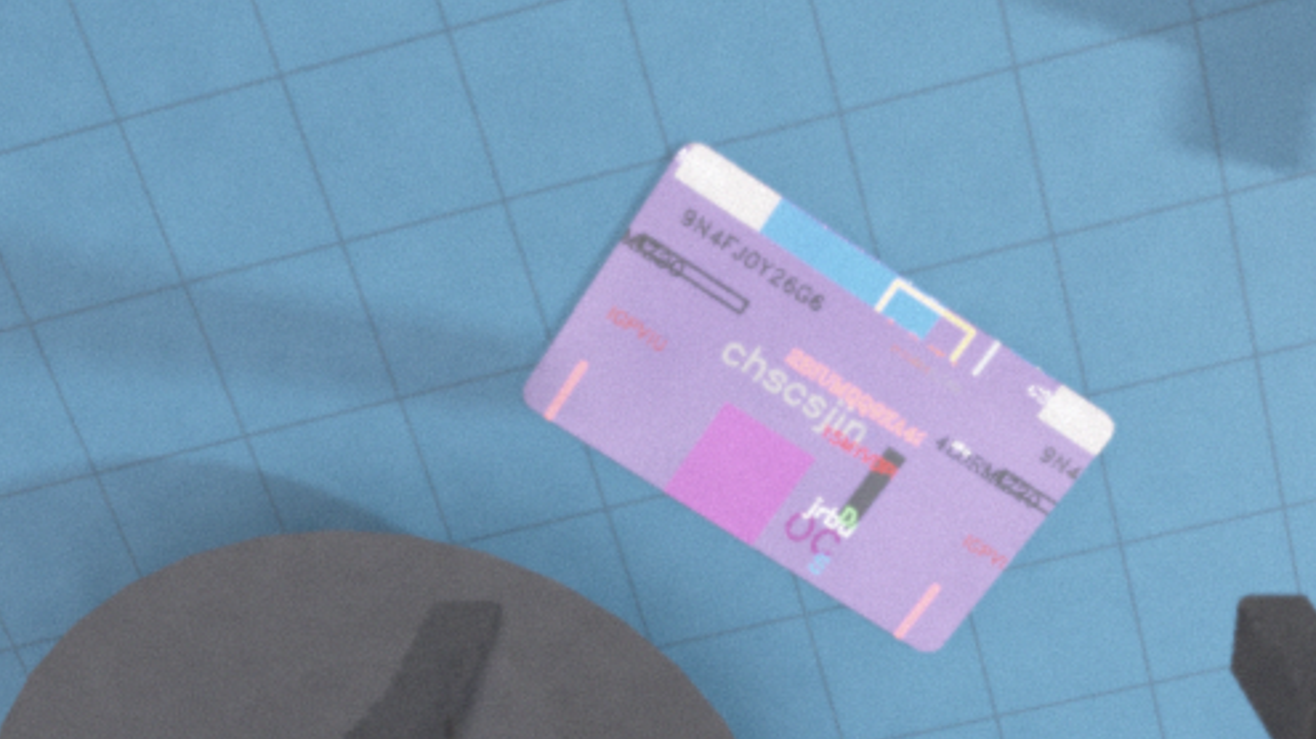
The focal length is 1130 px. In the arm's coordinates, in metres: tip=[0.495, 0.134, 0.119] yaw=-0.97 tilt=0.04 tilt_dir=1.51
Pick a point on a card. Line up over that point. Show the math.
Card: pixel (814, 402)
Where the gripper would land: (861, 476)
Gap right in the image ≈ -0.008 m
Gap up in the image ≈ 0.013 m
Image right, in the arm's axes = (cos(yaw), sin(yaw)) = (cos(-0.97), sin(-0.97)) = (0.565, -0.825)
Image up, in the arm's axes = (-sin(yaw), cos(yaw)) = (0.825, 0.565)
Move = gap right × image right + gap up × image up = -0.008 × (0.565, -0.825) + 0.013 × (0.825, 0.565) = (0.006, 0.014) m
Goal = tip + move = (0.495, 0.134) + (0.006, 0.014) = (0.501, 0.148) m
Distance to move = √(0.006² + 0.014²) = 0.015 m
Already lined up (within 0.02 m)? 0.015 < 0.02, so yes
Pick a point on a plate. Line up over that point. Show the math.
Plate: pixel (296, 665)
Where the gripper would land: (861, 476)
Gap right in the image ≈ -0.099 m
Gap up in the image ≈ -0.035 m
Image right, in the arm's axes = (cos(yaw), sin(yaw)) = (cos(-0.97), sin(-0.97)) = (0.565, -0.825)
Image up, in the arm's axes = (-sin(yaw), cos(yaw)) = (0.825, 0.565)
Move = gap right × image right + gap up × image up = -0.099 × (0.565, -0.825) + (-0.035) × (0.825, 0.565) = (-0.085, 0.062) m
Goal = tip + move = (0.495, 0.134) + (-0.085, 0.062) = (0.410, 0.196) m
Distance to move = √((-0.085)² + 0.062²) = 0.105 m
Already lined up (within 0.02 m)? 0.105 ≥ 0.02, so no
